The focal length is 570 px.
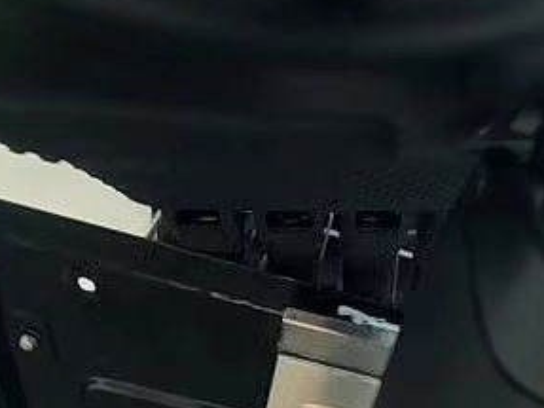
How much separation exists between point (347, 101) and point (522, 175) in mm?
20

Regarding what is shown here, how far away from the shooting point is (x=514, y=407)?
56 millimetres

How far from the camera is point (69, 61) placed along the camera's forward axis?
0.06 m

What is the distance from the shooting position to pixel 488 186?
6.2 cm

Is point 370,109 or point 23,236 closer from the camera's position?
point 370,109

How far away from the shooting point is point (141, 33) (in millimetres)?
53

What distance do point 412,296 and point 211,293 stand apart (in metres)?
0.15

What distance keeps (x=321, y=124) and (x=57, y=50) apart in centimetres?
2.4

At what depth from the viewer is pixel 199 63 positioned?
0.179 feet

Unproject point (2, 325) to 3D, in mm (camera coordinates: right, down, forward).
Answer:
(-120, 55, 268)

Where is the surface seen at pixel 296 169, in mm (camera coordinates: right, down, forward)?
(3, -4, 73)

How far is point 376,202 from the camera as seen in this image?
8.9cm

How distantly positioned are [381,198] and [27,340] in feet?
0.76

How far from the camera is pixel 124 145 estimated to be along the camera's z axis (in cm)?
6.5

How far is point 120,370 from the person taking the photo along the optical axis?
0.873ft

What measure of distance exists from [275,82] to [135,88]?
0.042 feet

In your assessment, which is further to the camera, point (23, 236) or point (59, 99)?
point (23, 236)

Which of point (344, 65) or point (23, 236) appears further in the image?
point (23, 236)

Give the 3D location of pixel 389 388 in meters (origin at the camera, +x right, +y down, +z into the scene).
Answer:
(0.015, 0.024, 0.071)

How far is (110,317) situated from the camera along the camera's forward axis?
0.24m
